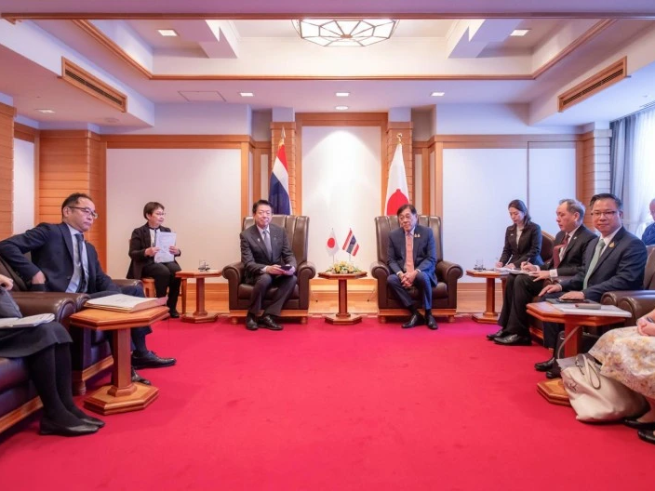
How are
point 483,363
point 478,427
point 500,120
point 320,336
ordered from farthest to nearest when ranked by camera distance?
point 500,120, point 320,336, point 483,363, point 478,427

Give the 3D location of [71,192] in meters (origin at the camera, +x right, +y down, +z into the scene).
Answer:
(-3.74, -0.78, 6.74)

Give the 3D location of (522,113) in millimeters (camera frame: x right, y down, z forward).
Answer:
(2911, -1965, 6755)

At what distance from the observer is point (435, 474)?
1.85m

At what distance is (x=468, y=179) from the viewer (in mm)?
6786

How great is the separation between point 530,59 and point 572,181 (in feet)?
7.00

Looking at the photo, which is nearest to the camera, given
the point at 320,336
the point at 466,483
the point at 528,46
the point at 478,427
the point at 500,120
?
the point at 466,483

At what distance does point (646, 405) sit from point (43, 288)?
3.54 metres

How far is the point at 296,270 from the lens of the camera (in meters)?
4.96

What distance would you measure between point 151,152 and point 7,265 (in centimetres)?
439

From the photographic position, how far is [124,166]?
6969 mm

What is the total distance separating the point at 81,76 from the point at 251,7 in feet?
8.88

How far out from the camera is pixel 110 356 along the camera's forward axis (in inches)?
126

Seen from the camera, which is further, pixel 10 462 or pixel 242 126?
pixel 242 126

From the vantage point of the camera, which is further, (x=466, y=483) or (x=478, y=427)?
(x=478, y=427)

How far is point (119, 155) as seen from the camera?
699 cm

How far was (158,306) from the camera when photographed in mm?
2781

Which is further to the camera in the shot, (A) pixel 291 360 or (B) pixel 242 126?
(B) pixel 242 126

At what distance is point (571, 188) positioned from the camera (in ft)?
22.2

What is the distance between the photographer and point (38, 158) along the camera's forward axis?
22.3ft

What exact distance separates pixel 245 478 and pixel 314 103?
5.80 metres

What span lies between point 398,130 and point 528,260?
3198 millimetres

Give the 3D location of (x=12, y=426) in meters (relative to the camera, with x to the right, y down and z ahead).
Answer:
(-1.52, 0.87, 2.23)
